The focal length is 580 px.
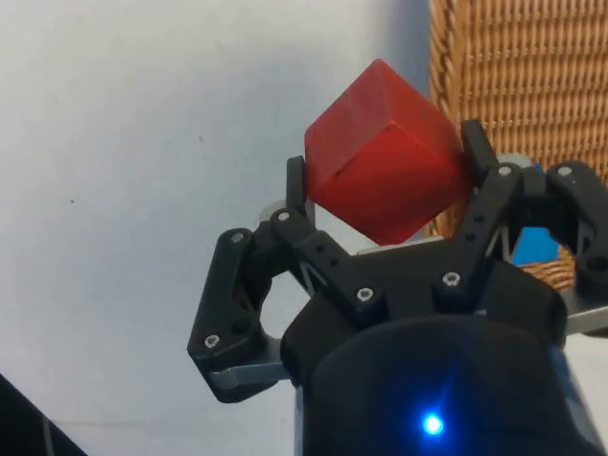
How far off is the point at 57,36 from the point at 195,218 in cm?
16.0

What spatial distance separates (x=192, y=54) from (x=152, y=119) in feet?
0.184

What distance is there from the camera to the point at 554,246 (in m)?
0.398

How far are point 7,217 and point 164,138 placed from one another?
0.478 ft

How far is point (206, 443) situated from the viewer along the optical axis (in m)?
0.679

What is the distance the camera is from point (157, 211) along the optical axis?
452 millimetres

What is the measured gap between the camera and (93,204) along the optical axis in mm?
445

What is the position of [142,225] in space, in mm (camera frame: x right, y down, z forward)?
(-127, -2, 461)

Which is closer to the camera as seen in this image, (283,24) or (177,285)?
(283,24)

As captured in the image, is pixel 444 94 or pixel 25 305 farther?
pixel 25 305

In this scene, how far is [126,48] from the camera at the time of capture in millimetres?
368

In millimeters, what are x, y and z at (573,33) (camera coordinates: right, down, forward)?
(164, -118, 359)

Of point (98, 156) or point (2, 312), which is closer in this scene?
point (98, 156)

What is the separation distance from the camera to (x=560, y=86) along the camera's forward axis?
380 mm

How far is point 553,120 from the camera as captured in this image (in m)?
0.397

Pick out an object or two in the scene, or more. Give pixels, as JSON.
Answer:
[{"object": "red block", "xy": [385, 168]}]

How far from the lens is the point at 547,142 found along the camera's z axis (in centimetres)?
40.6

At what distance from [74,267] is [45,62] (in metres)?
0.180
